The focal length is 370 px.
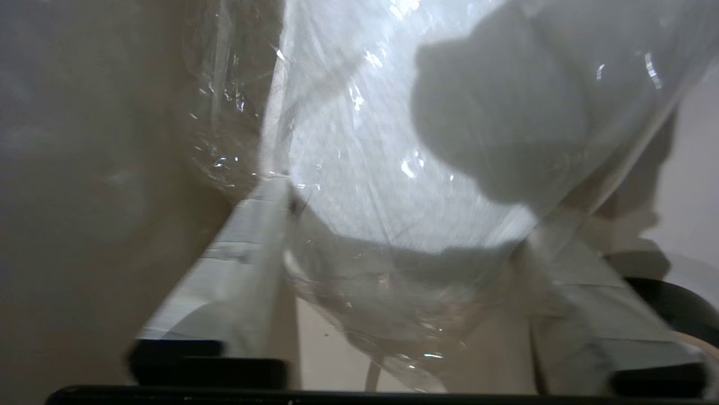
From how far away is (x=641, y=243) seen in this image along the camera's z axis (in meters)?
0.15

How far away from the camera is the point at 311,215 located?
136 millimetres

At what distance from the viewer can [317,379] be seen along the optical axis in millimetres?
203
